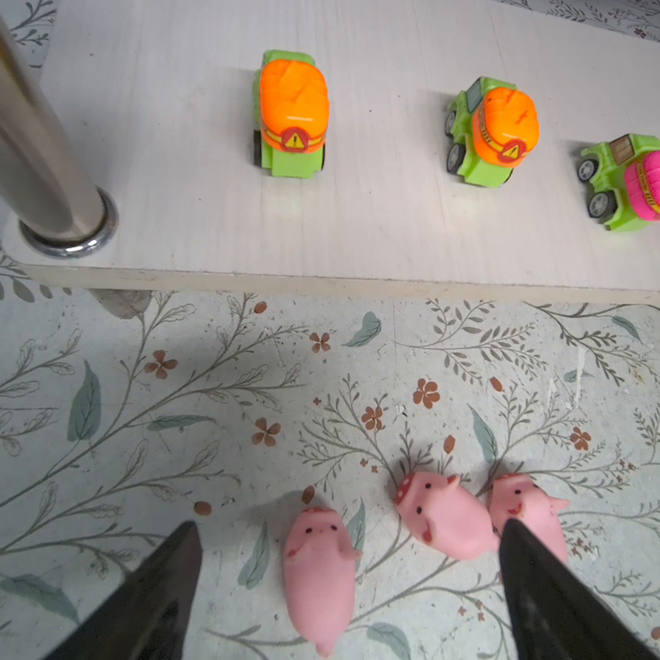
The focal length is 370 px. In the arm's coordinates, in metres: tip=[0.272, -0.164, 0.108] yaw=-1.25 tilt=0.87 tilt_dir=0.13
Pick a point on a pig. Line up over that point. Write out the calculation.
Pig: pixel (443, 514)
Going straight down, the gripper lands at: (307, 522)
Offset right in the image ≈ 0.062 m
Offset up in the image ≈ 0.003 m
Image right, in the arm's axes = (cos(yaw), sin(yaw)) = (cos(-1.25), sin(-1.25)) = (0.315, -0.949)
Image up, in the arm's axes = (-sin(yaw), cos(yaw)) = (0.949, 0.315)
Move = offset right × image right + offset up × image up = 0.062 × (0.315, -0.949) + 0.003 × (0.949, 0.315) = (0.022, -0.058) m
Goal = tip + move = (0.272, -0.164) + (0.022, -0.058) = (0.294, -0.222) m
Distance to move = √(0.022² + (-0.058)²) = 0.062 m
Lined up already (within 0.02 m)? 0.062 ≥ 0.02, so no
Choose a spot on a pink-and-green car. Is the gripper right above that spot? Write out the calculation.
Pink-and-green car: pixel (637, 175)
Going straight down, the gripper lands at: (307, 522)
Offset right in the image ≈ 0.146 m
Offset up in the image ≈ 0.144 m
Image right, in the arm's axes = (cos(yaw), sin(yaw)) = (cos(-1.25), sin(-1.25)) = (0.315, -0.949)
Image up, in the arm's axes = (-sin(yaw), cos(yaw)) = (0.949, 0.315)
Move = offset right × image right + offset up × image up = 0.146 × (0.315, -0.949) + 0.144 × (0.949, 0.315) = (0.183, -0.093) m
Goal = tip + move = (0.272, -0.164) + (0.183, -0.093) = (0.455, -0.257) m
Distance to move = √(0.183² + (-0.093)²) = 0.205 m
Lined up (within 0.02 m)? 0.205 ≥ 0.02, so no
